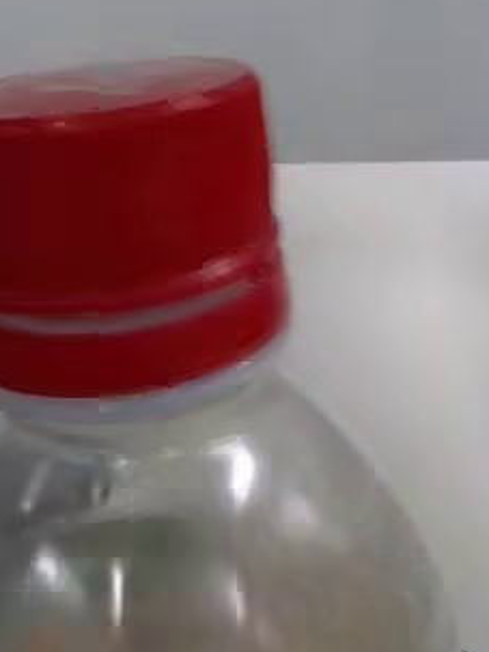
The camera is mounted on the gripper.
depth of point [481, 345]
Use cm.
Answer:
about 49.5 centimeters
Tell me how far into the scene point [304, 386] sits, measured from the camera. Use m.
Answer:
about 0.452 meters
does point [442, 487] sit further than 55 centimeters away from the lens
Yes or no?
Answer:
no
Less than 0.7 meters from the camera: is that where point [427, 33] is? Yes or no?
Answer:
no
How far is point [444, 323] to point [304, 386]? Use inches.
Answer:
about 4.6 inches
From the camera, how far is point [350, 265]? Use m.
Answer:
about 0.607 meters
